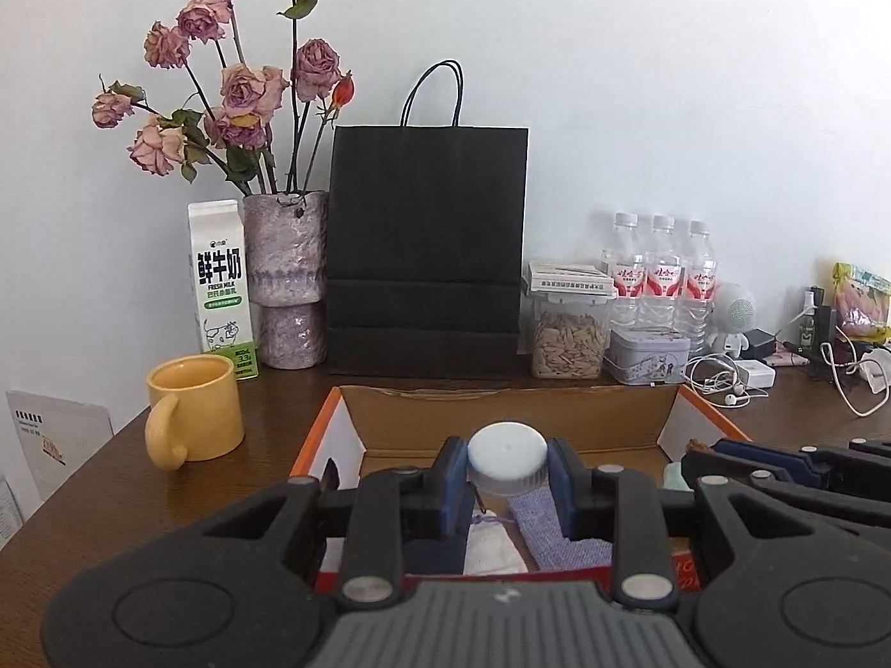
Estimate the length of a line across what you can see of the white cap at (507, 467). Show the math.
Actual span ≈ 2.2 cm
Edge pixels: (507, 421), (507, 498)
Span in pixels = 498 - 421 = 77 px
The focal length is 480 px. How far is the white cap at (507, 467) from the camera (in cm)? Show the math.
Depth = focal length · actual span / span in pixels = 480 · 2.2 / 77 = 13.7 cm
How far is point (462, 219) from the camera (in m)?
0.584
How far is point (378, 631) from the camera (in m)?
0.050
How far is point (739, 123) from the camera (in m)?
0.682
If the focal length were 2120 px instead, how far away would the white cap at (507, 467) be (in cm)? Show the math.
Depth = focal length · actual span / span in pixels = 2120 · 2.2 / 77 = 60.6 cm
